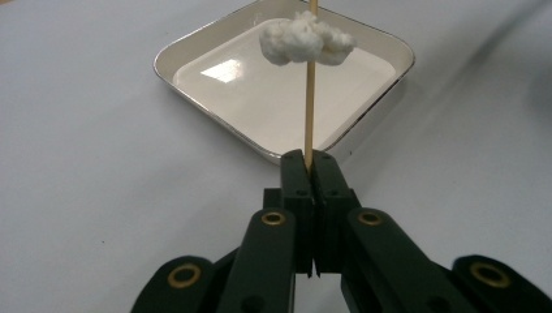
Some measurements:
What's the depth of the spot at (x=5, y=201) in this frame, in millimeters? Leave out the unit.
155

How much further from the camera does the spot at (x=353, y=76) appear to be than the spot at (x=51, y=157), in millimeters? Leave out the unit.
42

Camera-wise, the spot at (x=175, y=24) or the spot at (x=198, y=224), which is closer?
spot at (x=198, y=224)

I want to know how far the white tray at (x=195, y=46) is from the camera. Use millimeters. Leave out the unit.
226

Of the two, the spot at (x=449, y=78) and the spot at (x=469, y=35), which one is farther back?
spot at (x=469, y=35)

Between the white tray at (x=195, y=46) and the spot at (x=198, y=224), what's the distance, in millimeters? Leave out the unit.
149

